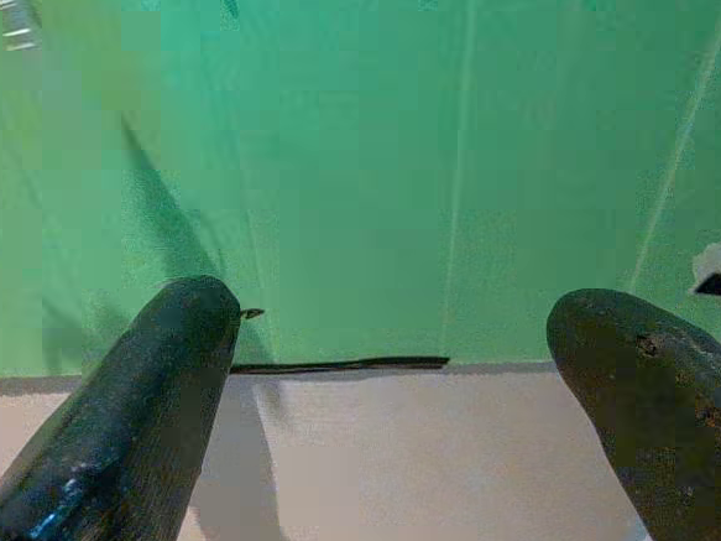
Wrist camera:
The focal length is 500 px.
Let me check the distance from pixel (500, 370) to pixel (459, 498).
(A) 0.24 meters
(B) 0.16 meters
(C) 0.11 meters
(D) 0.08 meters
(B)
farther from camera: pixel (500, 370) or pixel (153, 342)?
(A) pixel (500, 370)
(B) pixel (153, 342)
(A)
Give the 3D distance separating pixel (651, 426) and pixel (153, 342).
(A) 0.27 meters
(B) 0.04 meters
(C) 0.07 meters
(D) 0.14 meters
(C)
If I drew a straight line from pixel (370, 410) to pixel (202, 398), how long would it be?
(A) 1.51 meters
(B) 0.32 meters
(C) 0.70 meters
(B)
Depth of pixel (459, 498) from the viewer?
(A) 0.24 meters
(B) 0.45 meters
(B)
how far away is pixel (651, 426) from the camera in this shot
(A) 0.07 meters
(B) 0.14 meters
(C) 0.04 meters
(A)
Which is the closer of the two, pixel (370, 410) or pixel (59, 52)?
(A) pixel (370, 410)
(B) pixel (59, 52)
(B)
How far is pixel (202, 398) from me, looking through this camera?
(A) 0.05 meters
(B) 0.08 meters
(B)
